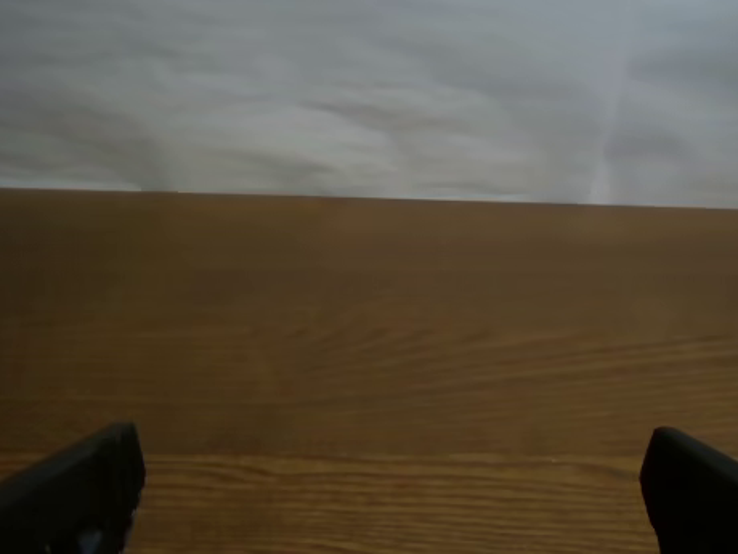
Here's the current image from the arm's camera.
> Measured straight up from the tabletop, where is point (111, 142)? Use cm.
Measured up from the tabletop, point (111, 142) is at 6.4 cm.
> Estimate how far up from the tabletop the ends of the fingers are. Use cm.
To bring its tips level with the tabletop, the hand must descend 17.5 cm.
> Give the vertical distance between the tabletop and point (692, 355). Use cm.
Measured up from the tabletop, point (692, 355) is at 0.0 cm.
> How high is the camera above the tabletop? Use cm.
The camera is 25.4 cm above the tabletop.
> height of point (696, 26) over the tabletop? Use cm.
Measured up from the tabletop, point (696, 26) is at 20.7 cm.
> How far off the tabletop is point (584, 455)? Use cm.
Relative to the tabletop, the height of point (584, 455) is 0.0 cm.
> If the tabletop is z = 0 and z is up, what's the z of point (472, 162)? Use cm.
Point (472, 162) is 4.9 cm above the tabletop.
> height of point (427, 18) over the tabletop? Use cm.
Relative to the tabletop, the height of point (427, 18) is 20.5 cm.
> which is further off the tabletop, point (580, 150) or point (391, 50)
Of point (580, 150) and point (391, 50), point (391, 50) is higher.
